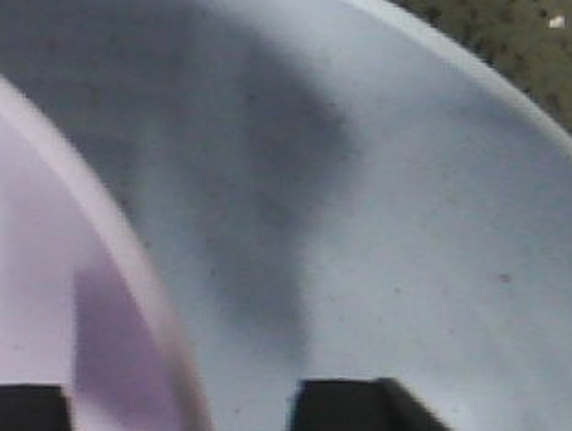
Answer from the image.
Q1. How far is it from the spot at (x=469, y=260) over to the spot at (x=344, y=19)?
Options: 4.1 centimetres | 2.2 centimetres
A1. 4.1 centimetres

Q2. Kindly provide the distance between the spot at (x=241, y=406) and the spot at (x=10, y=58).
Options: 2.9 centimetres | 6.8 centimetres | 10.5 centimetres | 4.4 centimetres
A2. 6.8 centimetres

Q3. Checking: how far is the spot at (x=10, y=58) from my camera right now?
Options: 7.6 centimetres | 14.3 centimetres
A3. 14.3 centimetres

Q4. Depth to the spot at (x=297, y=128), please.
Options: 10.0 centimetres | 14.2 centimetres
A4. 14.2 centimetres

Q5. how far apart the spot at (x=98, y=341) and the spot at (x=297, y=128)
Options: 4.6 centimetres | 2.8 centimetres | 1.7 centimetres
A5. 4.6 centimetres

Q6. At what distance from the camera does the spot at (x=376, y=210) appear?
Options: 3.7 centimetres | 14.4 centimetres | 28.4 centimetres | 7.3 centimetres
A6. 14.4 centimetres

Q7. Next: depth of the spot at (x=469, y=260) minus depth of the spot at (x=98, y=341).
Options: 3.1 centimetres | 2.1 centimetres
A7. 2.1 centimetres

